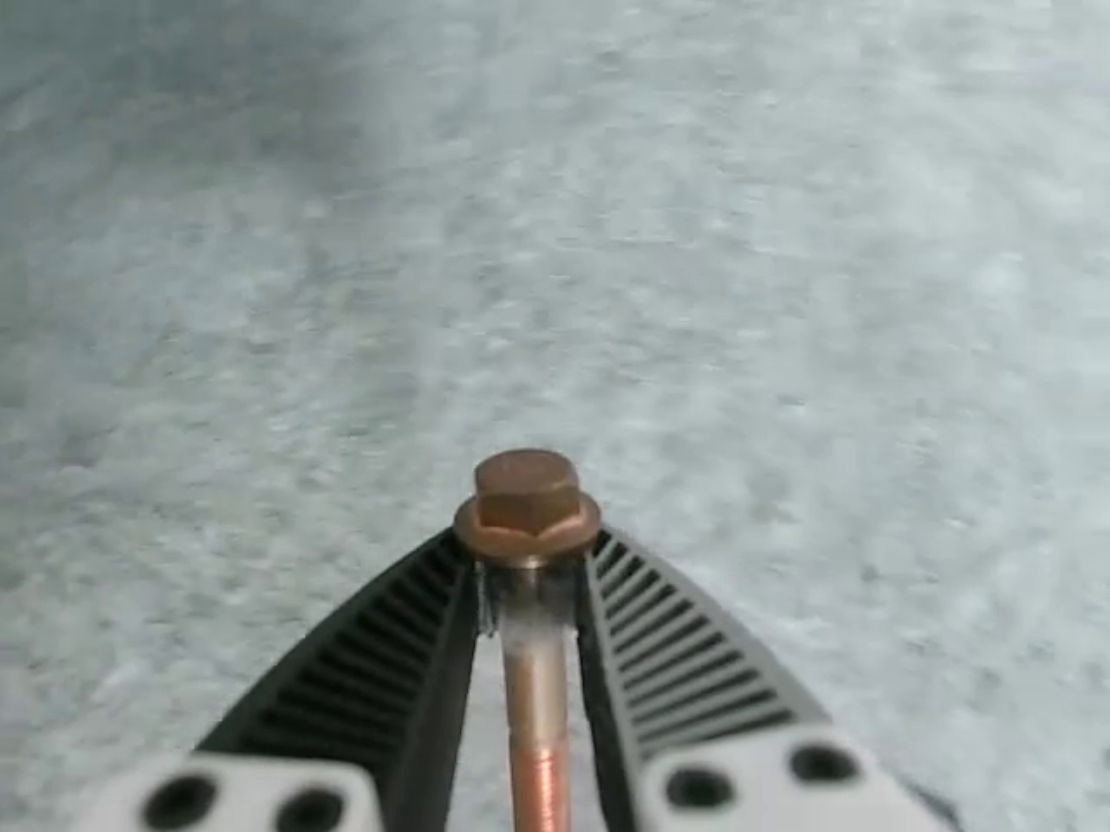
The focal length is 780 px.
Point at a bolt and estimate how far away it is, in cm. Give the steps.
Position in the image: (529, 501)
Endpoints: (461, 529), (580, 487)
Apparent size = √((580 - 461)² + (529 - 487)²) = 126 px
Physical size ≈ 1.9 cm
Depth = focal length × physical size / apparent size = 780 × 1.9 / 126 = 11.8 cm
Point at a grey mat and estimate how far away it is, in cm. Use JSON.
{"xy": [779, 259], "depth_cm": 22.1}
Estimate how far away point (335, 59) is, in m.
0.203
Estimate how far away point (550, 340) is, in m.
0.215
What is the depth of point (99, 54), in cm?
19.7
